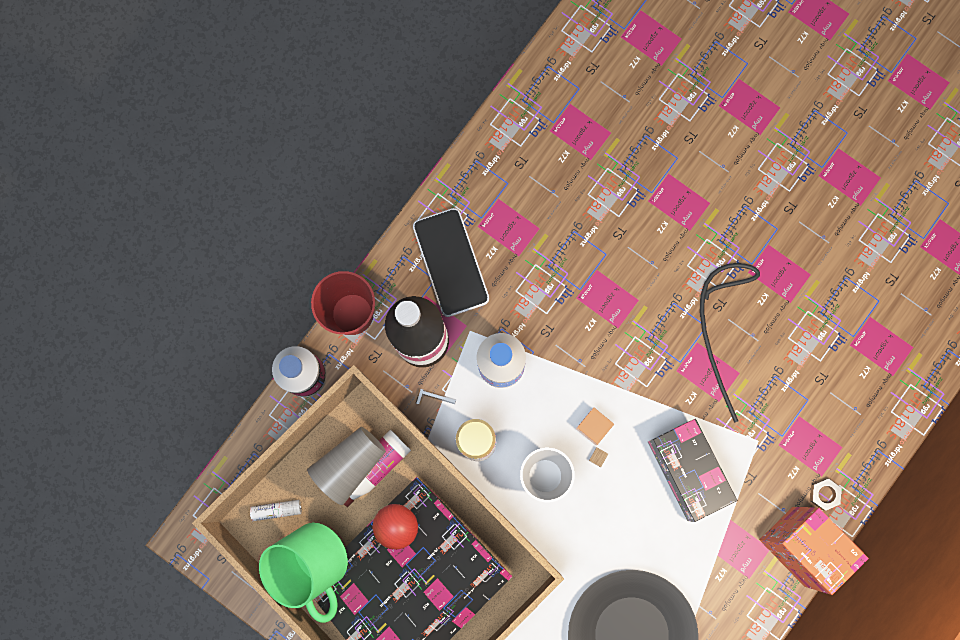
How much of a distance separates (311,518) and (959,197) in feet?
3.42

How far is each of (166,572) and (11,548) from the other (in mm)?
332

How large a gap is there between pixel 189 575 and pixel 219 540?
5.32 inches

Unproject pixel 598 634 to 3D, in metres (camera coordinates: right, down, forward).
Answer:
(0.165, 0.438, 1.878)

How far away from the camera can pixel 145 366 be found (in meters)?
2.88

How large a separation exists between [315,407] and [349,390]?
0.10 m

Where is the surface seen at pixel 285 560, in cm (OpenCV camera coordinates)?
(-26.3, 32.6, 182.4)

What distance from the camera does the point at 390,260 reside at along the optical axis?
6.425ft

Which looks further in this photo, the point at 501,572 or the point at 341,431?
the point at 341,431

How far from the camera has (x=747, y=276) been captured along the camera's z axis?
1945 mm

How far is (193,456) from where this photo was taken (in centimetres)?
284.9

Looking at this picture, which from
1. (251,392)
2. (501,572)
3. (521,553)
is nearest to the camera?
(501,572)

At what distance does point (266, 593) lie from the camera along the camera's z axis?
1.78 m

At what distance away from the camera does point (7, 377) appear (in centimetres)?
287.9

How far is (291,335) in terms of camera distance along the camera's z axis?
9.443ft

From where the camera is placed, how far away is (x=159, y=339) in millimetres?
2883

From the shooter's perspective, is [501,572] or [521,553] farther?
[521,553]
